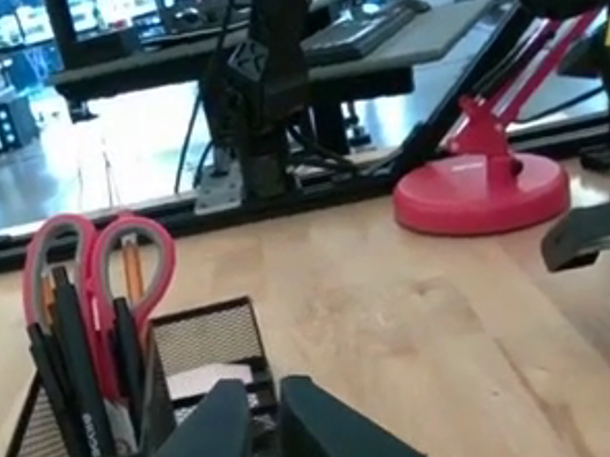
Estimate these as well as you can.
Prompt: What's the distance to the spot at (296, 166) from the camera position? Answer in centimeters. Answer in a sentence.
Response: The camera is 73.4 cm from the spot at (296, 166).

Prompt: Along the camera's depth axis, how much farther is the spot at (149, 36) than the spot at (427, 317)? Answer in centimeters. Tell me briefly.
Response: Close to 80.6 cm.

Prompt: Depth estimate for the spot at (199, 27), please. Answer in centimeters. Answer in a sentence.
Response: The camera is 122.9 cm from the spot at (199, 27).

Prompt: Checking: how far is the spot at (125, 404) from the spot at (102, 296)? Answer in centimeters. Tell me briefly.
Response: ~4.8 cm

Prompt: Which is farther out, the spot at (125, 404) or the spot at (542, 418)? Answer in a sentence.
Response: The spot at (542, 418) is further.

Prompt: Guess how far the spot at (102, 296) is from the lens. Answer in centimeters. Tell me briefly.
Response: 28.6 cm or so.

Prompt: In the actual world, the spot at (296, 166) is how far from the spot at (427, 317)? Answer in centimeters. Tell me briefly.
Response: About 30.9 cm, straight-line.

